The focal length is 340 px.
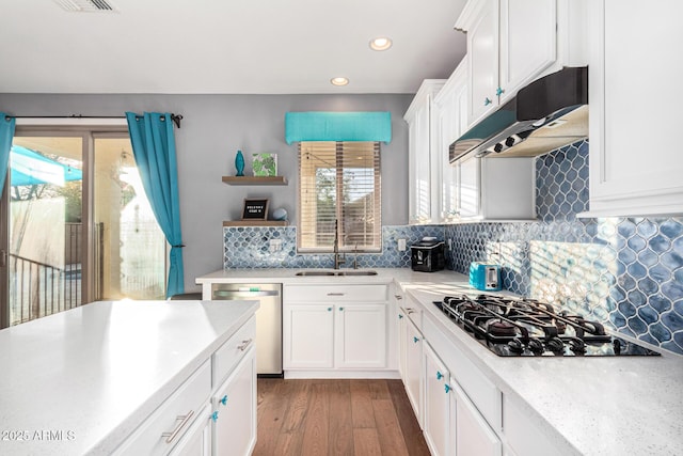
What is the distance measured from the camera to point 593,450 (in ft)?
2.03

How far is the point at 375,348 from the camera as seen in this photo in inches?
113

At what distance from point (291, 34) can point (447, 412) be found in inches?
98.8

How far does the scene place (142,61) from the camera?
284cm

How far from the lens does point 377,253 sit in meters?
3.48

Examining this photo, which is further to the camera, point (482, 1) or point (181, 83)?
point (181, 83)

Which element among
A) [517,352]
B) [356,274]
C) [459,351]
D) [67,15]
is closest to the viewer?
[517,352]

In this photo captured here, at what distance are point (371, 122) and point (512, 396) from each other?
116 inches

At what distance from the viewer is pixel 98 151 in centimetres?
354

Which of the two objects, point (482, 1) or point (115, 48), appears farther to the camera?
point (115, 48)

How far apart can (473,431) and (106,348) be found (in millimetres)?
1219

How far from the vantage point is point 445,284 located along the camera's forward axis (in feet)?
7.81

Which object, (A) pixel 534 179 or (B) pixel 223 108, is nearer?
(A) pixel 534 179

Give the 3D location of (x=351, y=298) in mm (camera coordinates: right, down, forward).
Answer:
(85, 588, 2861)

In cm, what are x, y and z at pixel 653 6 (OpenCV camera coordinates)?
(69, -49, 76)

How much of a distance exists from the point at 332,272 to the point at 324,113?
156 cm

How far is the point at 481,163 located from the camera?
5.99ft

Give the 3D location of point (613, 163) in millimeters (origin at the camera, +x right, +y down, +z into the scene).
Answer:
(702, -166, 887)

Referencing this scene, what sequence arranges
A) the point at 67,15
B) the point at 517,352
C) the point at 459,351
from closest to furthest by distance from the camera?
the point at 517,352 < the point at 459,351 < the point at 67,15

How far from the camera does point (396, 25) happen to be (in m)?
2.33

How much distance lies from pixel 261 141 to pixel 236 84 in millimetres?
565

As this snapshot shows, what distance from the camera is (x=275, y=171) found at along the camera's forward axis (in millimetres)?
3389

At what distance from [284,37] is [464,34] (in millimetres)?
1289
